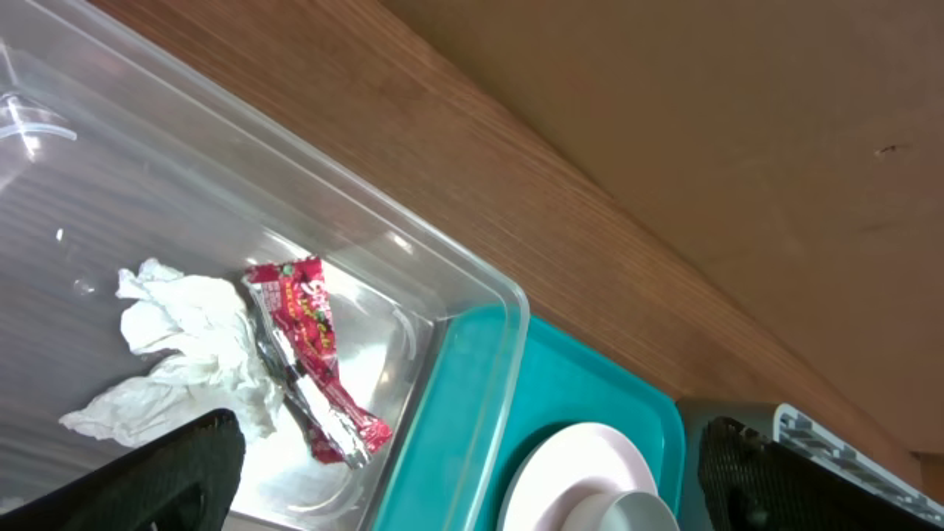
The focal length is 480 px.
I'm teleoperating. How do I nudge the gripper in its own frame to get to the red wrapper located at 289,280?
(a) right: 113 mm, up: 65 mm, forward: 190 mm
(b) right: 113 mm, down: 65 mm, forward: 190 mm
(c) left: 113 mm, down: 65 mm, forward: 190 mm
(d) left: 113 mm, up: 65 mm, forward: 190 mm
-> c
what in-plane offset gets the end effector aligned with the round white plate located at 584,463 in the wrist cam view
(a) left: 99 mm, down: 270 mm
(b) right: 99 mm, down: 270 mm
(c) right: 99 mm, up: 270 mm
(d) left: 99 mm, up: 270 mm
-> b
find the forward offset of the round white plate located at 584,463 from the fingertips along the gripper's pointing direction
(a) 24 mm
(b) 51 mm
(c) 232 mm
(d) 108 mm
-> c
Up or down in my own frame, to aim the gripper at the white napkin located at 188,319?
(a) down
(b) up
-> a
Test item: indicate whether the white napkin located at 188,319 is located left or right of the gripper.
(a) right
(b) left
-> b
